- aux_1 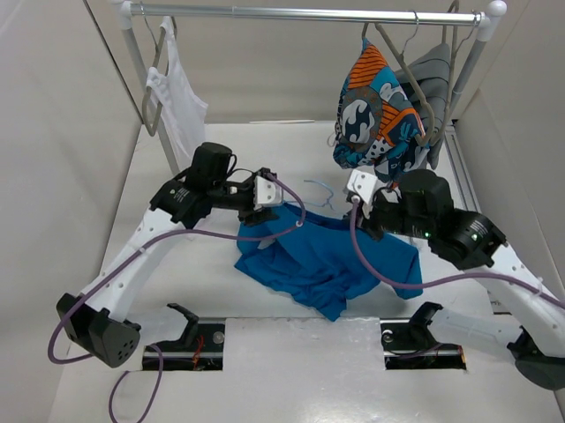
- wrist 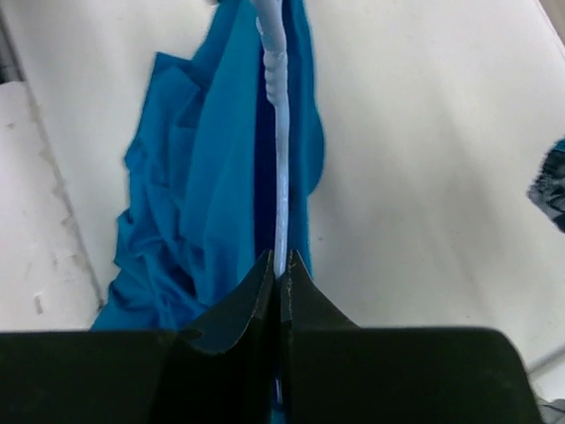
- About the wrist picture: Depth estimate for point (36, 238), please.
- 40.7 centimeters
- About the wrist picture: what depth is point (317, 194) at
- 46.6 centimeters
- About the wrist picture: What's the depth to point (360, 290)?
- 45.5 centimeters
